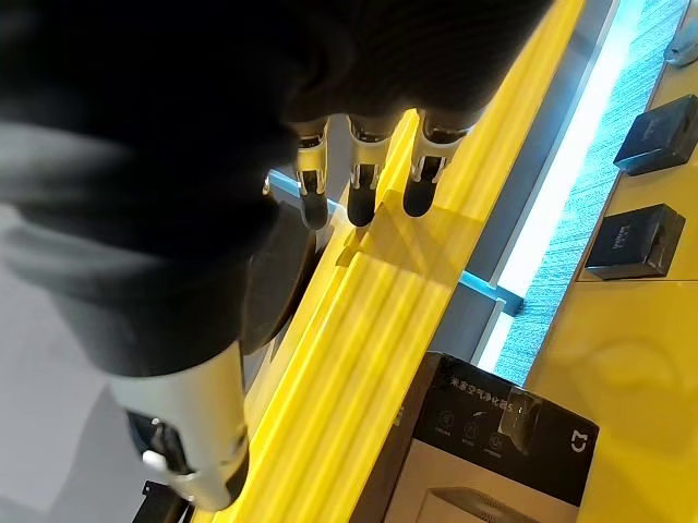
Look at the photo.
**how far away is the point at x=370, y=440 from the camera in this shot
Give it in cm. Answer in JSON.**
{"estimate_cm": 17.5}

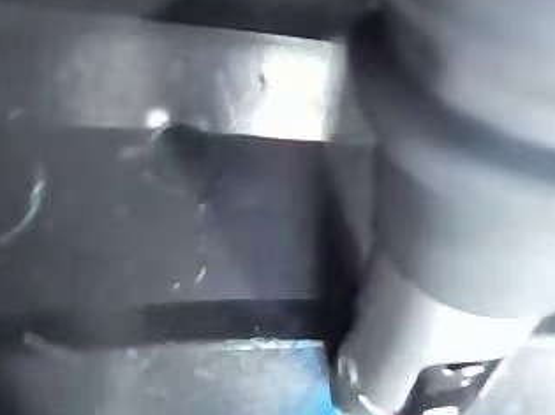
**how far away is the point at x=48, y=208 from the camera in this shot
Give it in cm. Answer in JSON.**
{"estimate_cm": 8.4}

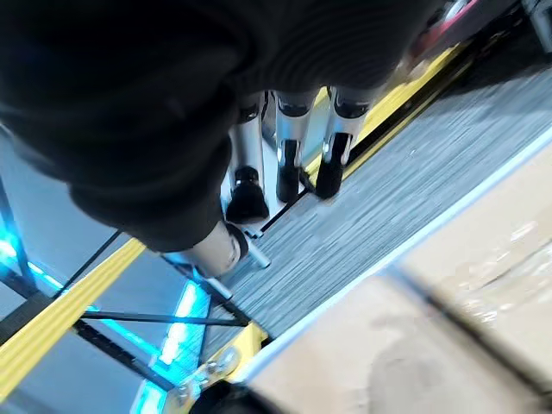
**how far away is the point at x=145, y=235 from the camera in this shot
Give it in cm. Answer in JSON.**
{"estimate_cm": 7.6}

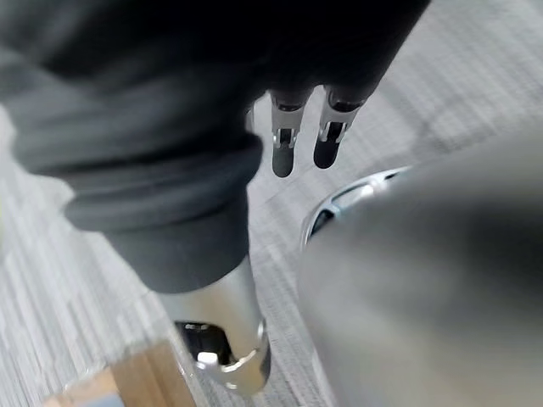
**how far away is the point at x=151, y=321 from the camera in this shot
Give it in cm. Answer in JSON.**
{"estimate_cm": 73.6}

